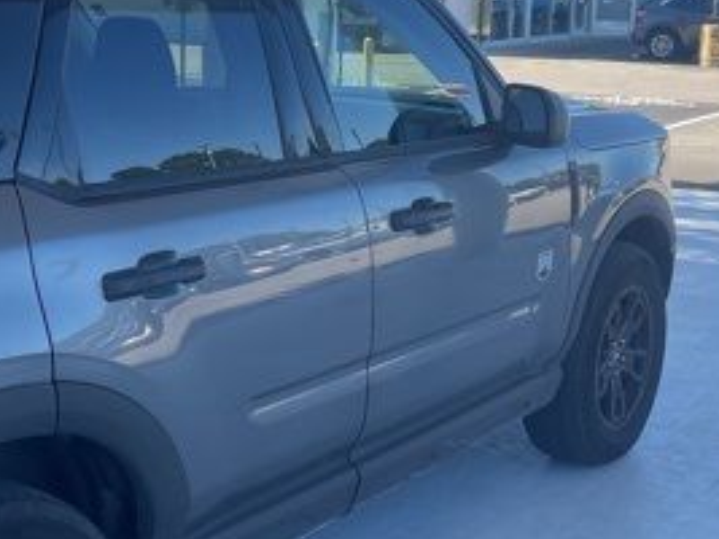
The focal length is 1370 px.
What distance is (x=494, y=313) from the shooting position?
413 centimetres

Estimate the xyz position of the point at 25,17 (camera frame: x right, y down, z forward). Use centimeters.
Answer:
(-67, -50, 268)

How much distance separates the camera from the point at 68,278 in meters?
2.58

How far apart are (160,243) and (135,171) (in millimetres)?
182

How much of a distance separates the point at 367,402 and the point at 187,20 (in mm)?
1092

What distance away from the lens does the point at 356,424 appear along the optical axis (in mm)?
3560

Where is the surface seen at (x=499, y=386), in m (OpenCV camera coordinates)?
(0.42, 0.36, 4.29)

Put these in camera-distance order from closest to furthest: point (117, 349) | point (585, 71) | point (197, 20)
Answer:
1. point (117, 349)
2. point (197, 20)
3. point (585, 71)

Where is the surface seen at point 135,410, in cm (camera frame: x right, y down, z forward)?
(-45, 29, 275)

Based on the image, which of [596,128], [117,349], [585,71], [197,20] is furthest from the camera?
[585,71]

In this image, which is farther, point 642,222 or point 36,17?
point 642,222

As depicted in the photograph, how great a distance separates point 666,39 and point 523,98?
2579cm

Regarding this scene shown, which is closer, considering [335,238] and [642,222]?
[335,238]

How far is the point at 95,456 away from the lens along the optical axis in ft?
9.24

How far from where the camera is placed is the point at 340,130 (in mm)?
3575

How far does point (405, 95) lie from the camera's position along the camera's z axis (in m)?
4.04

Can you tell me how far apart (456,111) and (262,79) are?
37.4 inches

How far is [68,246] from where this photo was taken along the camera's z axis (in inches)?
102

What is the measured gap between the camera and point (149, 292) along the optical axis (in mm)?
2750

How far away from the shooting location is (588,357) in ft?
16.0

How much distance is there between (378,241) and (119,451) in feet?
3.36

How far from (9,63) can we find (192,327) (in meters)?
0.67

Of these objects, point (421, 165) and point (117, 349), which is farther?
point (421, 165)
